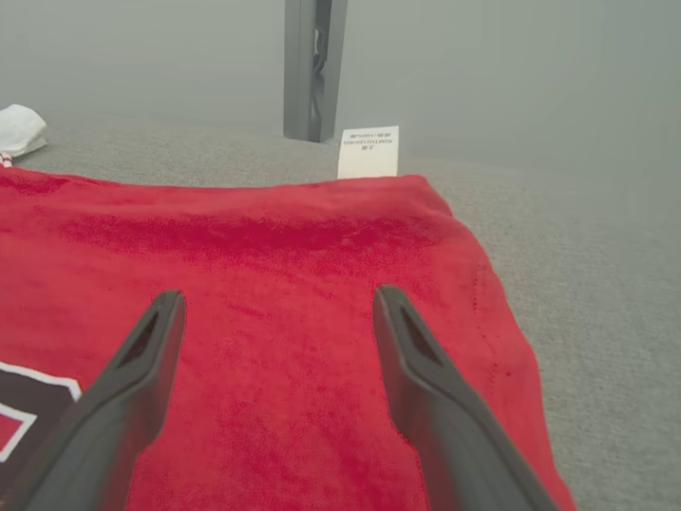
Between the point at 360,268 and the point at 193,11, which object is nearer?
the point at 360,268

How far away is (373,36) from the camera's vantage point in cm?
55.6

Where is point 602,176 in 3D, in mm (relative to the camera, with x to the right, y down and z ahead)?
(313, -96, 610)

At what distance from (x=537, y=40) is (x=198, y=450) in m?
0.56

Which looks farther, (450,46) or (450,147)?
(450,147)

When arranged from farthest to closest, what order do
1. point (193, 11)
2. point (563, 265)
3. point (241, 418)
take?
point (193, 11) > point (563, 265) > point (241, 418)

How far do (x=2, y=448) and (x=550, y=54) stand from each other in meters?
0.60

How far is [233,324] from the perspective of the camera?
16.8cm

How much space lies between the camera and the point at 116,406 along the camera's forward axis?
0.231ft

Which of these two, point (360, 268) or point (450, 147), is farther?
point (450, 147)

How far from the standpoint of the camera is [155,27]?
0.56 meters

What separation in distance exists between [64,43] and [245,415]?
655 millimetres

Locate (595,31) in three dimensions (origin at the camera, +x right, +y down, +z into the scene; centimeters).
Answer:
(26.2, -23.3, 52.2)

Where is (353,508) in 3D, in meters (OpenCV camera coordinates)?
(0.003, 0.065, 0.120)

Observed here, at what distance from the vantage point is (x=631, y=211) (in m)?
0.29

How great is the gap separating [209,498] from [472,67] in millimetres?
554

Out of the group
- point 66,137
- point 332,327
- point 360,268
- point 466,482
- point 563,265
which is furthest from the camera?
point 66,137

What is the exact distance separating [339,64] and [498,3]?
7.09 inches

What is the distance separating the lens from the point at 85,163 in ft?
0.89

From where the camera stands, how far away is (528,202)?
285 millimetres

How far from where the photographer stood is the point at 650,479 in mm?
144

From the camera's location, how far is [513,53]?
1.791ft

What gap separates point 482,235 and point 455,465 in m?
0.19
